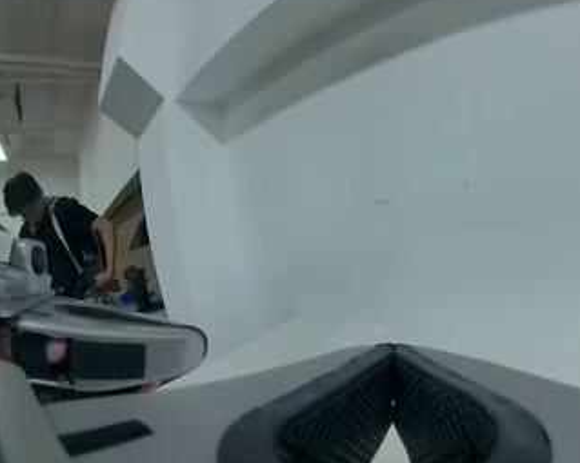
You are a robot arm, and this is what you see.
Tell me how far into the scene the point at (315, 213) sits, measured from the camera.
Its depth is about 69.4 cm.
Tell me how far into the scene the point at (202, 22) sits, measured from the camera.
Its depth is about 70.8 cm.
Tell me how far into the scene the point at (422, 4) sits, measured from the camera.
Its depth is about 38.6 cm.
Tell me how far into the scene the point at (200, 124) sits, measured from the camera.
Its depth is about 94.1 cm.
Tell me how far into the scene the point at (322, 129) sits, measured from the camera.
Its depth is about 63.1 cm.
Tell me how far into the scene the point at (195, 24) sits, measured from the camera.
Its depth is about 74.4 cm.
